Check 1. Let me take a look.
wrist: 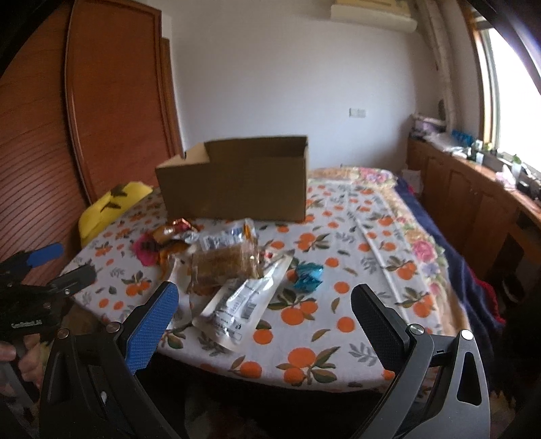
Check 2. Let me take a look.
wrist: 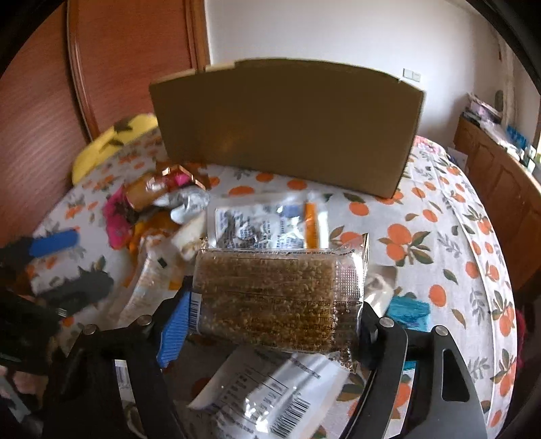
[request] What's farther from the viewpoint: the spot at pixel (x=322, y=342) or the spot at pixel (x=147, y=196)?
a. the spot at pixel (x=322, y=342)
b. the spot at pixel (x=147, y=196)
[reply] b
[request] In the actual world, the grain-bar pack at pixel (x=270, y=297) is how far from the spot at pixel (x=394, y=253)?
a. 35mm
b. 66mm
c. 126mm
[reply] c
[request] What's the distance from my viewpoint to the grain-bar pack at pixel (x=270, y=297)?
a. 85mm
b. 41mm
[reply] a
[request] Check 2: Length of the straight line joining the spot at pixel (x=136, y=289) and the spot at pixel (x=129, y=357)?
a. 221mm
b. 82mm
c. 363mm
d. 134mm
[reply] b
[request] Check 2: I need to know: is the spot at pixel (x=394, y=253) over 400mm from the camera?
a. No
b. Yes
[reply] a
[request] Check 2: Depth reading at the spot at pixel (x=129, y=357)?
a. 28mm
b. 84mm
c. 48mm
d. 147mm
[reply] c
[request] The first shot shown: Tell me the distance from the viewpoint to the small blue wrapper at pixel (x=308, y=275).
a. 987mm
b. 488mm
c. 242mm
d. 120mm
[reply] c
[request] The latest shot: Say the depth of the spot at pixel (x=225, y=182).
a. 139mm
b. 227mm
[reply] b
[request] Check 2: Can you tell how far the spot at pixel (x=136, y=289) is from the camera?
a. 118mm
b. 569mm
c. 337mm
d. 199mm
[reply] a
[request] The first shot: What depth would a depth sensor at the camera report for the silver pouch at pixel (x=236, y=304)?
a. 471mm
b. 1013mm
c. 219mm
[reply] c
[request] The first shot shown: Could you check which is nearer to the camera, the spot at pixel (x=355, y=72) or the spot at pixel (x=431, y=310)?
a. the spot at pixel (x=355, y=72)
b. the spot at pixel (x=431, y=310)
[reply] b
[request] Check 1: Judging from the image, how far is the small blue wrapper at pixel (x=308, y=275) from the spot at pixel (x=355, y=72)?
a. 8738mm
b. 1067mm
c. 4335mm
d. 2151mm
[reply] d
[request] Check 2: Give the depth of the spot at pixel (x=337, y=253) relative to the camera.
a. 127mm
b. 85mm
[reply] b
